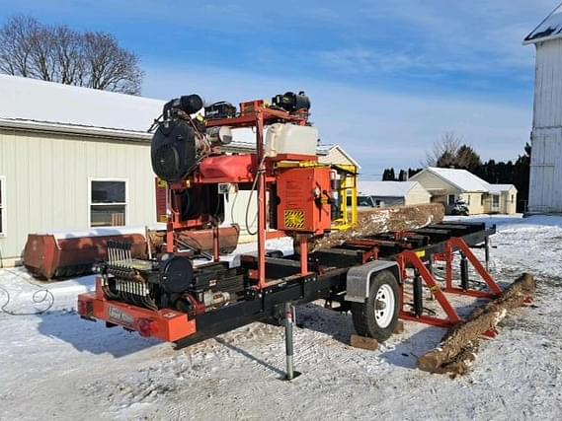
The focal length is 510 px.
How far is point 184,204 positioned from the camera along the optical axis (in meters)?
5.66

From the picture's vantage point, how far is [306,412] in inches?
164

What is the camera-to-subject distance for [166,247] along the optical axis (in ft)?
18.2

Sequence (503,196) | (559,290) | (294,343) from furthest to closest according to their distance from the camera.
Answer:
(503,196), (559,290), (294,343)

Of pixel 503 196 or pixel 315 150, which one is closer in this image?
pixel 315 150

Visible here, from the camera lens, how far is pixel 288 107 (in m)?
5.36

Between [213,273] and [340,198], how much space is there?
157 cm

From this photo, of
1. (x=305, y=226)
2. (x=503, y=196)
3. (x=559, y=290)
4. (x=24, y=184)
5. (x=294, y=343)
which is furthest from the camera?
(x=503, y=196)

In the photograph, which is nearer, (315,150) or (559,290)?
(315,150)

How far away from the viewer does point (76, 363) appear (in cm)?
546

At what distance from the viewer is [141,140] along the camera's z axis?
13.2m

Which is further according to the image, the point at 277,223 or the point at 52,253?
the point at 52,253

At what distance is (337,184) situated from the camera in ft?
17.0

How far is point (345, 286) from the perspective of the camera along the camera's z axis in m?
6.06

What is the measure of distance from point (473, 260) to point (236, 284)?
4.28 meters

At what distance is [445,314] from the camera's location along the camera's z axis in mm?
7071

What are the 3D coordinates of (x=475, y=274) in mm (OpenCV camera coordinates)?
(3820, 1260, 9997)

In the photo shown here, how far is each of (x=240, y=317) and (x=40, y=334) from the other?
333cm

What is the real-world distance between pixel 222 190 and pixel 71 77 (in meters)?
40.7

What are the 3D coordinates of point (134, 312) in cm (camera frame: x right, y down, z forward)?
(-128, 89, 448)

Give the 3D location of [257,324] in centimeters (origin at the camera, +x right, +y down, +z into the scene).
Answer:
(-31, 152, 678)

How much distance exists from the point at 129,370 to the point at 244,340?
4.69ft

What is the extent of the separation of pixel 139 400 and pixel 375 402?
2.04 m
